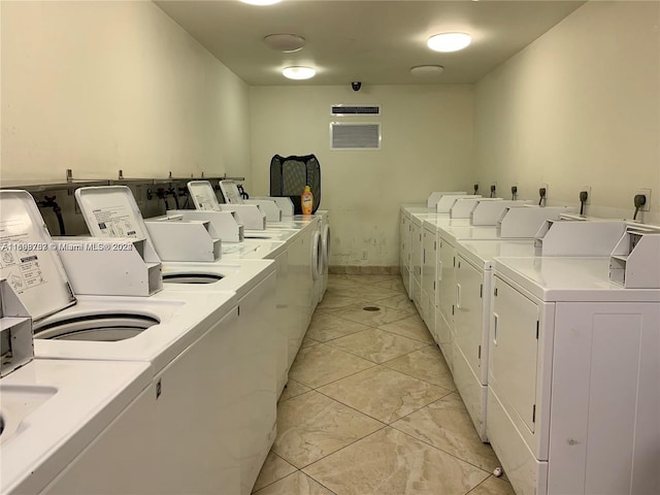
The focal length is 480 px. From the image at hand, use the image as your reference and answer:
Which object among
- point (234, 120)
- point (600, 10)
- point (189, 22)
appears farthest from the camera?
point (234, 120)

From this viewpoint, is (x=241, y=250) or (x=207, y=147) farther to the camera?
(x=207, y=147)

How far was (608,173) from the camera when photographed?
285 centimetres

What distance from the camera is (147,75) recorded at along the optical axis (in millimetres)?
3047

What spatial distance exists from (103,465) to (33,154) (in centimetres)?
171

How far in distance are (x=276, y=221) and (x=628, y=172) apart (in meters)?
2.47

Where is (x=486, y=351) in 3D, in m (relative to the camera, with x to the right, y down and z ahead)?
(0.70, 0.46, 2.15)

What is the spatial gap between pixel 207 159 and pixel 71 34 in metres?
2.02

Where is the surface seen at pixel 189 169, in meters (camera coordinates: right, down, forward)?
(-1.10, -0.61, 3.79)

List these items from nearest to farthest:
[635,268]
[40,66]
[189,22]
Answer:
[635,268] < [40,66] < [189,22]

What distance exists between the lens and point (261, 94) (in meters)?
6.05

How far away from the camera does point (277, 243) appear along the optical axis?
8.49 feet

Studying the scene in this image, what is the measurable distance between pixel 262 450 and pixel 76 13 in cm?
216

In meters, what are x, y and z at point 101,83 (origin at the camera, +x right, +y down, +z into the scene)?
(-1.19, -0.86, 2.52)

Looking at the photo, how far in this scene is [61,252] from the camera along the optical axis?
1.54 meters

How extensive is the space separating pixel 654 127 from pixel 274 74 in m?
3.90

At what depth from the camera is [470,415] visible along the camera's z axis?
245 cm

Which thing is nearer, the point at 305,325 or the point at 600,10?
the point at 600,10

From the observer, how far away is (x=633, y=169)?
259 centimetres

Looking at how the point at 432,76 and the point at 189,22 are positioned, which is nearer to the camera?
the point at 189,22

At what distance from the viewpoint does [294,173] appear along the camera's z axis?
4785 millimetres

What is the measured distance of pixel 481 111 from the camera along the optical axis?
5605 mm

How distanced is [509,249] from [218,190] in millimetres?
2826
